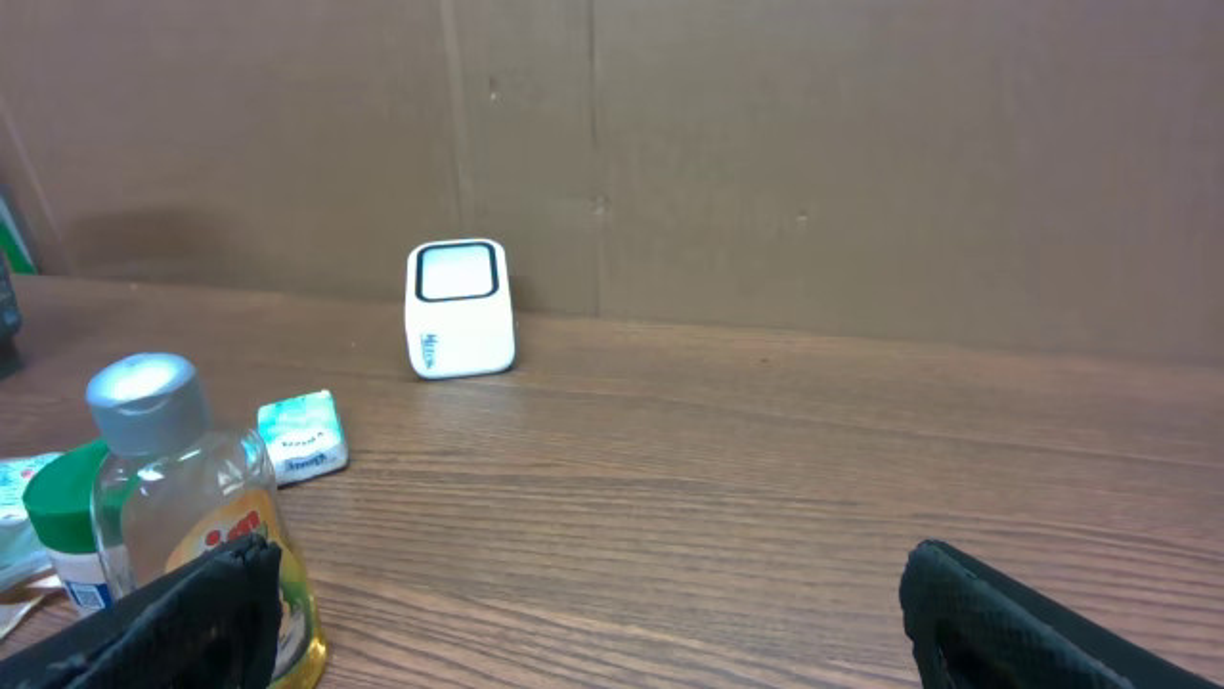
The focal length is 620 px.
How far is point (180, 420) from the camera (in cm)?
21.2
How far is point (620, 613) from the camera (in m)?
0.312
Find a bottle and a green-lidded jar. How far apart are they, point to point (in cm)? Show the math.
Bottle: at (184, 485), depth ≈ 21.6 cm
Green-lidded jar: at (58, 490), depth ≈ 27.5 cm
Gap across the image ≈ 9.8 cm
Depth gap = 27.5 − 21.6 = 5.9 cm
Straight-line distance = √(gap across the image² + depth gap²) = √(9.8² + 5.9²) = 11.4 cm
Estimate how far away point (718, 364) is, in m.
0.552
